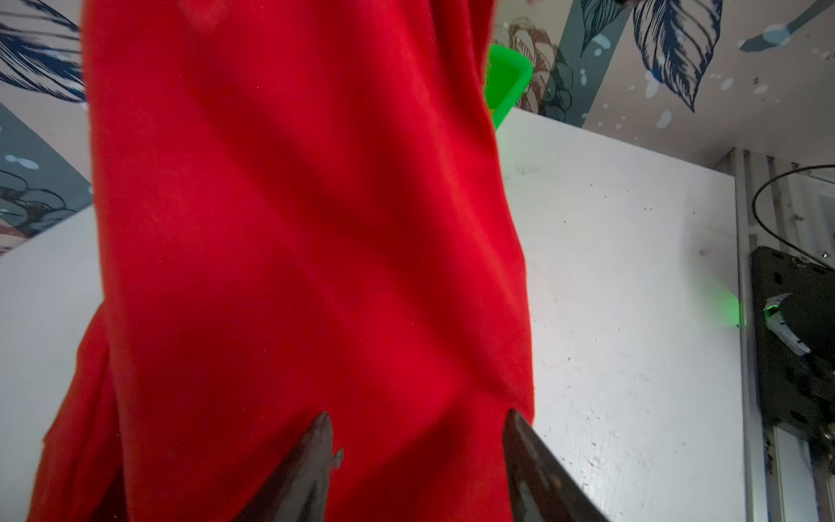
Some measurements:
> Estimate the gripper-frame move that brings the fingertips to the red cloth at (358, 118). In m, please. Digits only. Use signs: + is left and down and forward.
[0.018, -0.082, 0.045]
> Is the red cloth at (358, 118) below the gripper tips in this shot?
no
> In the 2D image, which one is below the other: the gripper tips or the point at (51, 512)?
the point at (51, 512)
